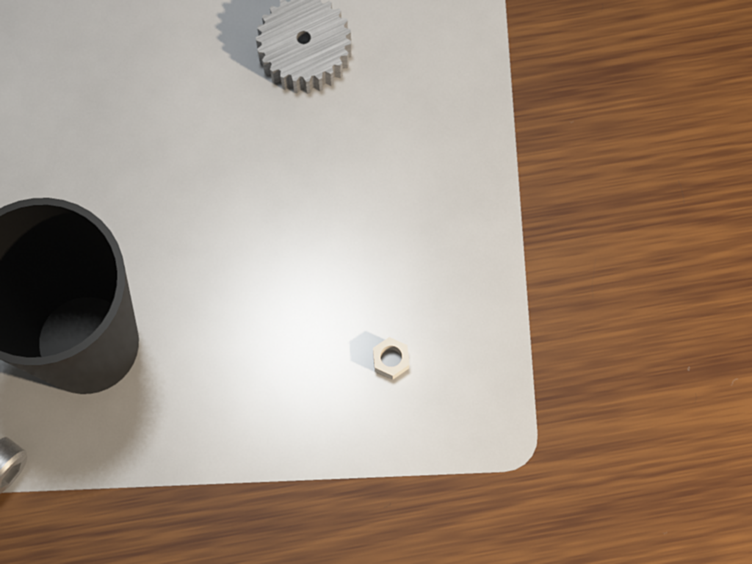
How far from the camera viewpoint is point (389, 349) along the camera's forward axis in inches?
26.65

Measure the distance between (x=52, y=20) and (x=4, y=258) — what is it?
0.166 meters

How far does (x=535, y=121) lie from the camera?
28.00 inches

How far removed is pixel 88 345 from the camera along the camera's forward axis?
56.9cm

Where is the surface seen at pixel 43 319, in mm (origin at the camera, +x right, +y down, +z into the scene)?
(-155, 18, 674)

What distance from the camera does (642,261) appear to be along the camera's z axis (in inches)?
27.22

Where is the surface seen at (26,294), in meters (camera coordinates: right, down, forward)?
(-0.156, 0.005, 0.646)

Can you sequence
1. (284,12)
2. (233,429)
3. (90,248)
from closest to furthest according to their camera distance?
(90,248)
(233,429)
(284,12)

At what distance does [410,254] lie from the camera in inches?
27.22

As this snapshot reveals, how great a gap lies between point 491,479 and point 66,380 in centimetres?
19.6

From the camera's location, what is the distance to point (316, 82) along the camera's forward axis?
0.707 metres

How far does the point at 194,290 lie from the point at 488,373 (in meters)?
0.144

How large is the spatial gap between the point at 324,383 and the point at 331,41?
0.168 m

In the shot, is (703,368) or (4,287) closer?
(4,287)

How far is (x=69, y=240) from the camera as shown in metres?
0.618

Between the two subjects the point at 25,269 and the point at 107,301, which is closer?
the point at 25,269

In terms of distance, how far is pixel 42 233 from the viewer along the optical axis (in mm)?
611
